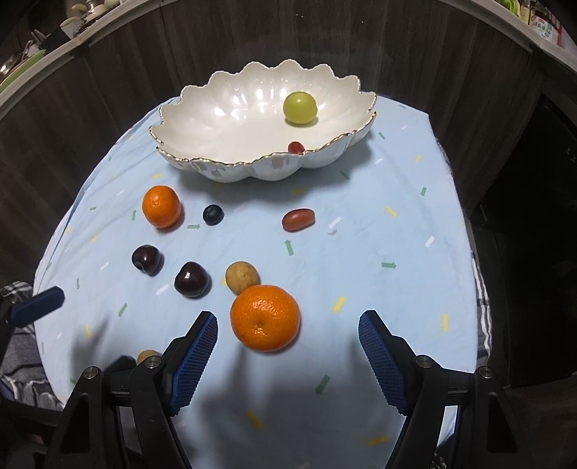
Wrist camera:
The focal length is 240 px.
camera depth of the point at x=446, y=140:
53.2 centimetres
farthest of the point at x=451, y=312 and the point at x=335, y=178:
The point at x=335, y=178
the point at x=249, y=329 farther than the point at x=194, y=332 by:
5.0 centimetres
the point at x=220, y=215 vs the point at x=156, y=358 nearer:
The point at x=156, y=358
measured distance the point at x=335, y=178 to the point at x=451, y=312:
18.1 centimetres
